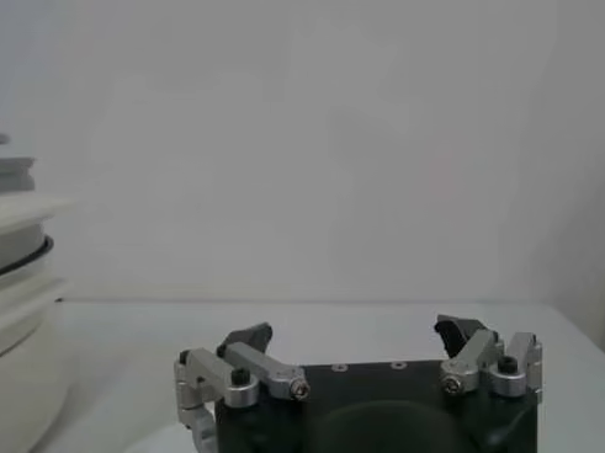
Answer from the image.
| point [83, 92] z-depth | 0.579 meters |
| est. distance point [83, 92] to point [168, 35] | 0.146 meters |
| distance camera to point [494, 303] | 0.552 meters |
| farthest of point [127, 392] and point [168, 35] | point [168, 35] |
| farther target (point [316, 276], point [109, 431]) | point [316, 276] |
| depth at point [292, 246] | 0.583 meters |
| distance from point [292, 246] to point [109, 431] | 0.315 meters |
